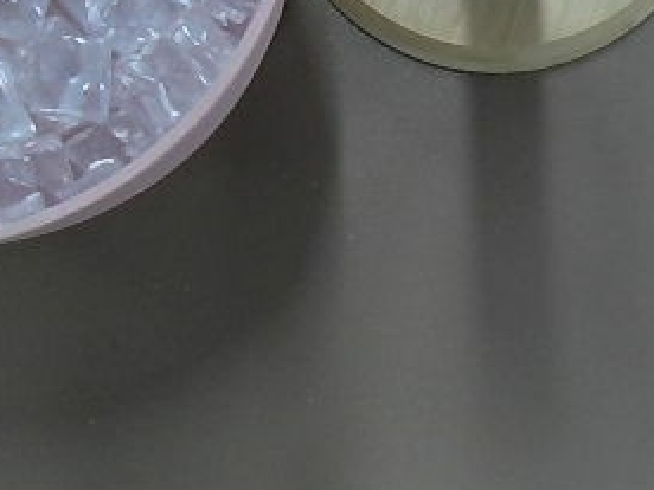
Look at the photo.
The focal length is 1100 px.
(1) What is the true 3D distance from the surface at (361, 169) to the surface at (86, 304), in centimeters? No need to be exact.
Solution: 10cm.
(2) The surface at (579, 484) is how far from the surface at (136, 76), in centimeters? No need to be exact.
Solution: 19cm.
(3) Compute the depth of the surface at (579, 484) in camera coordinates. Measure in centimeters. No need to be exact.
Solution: 35cm.
